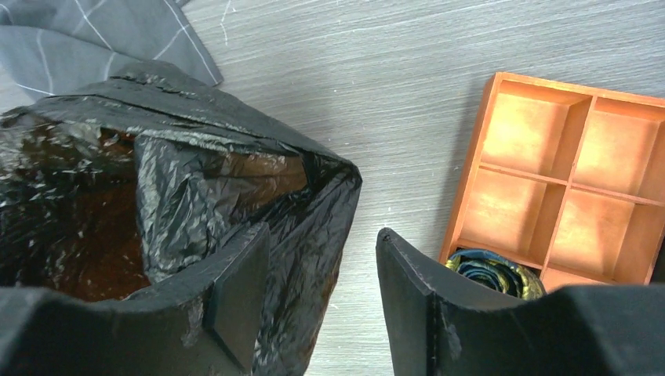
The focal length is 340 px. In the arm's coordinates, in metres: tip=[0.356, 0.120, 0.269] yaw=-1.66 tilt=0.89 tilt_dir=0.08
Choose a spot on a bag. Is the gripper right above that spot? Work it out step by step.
Bag: at (172, 180)
Spot straight below the gripper: (335, 225)
Offset right in the picture ≈ -0.079 m
Offset up in the picture ≈ 0.025 m
Picture right, in the arm's axes = (cos(yaw), sin(yaw)) = (cos(-1.66), sin(-1.66)) = (-0.089, -0.996)
Picture up, in the arm's axes = (-sin(yaw), cos(yaw)) = (0.996, -0.089)
Move = offset right × picture right + offset up × picture up = -0.079 × (-0.089, -0.996) + 0.025 × (0.996, -0.089) = (0.032, 0.076) m
Target = tip + move = (0.356, 0.120) + (0.032, 0.076) = (0.388, 0.196) m
Length of the move = √(0.032² + 0.076²) = 0.082 m
Lined up (within 0.02 m)? 0.082 ≥ 0.02, so no
